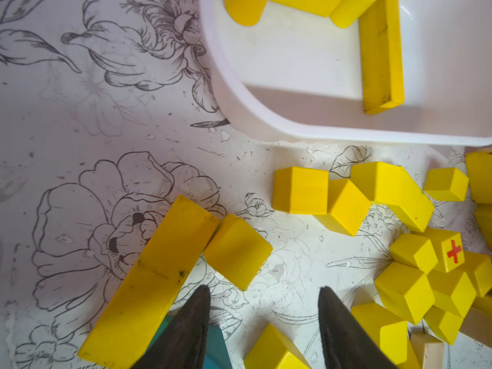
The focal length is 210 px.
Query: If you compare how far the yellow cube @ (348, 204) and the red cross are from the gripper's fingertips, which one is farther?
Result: the red cross
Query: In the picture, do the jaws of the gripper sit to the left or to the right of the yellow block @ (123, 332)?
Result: right
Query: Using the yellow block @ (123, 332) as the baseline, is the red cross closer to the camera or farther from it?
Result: farther
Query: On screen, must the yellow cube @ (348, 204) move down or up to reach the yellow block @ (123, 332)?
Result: down
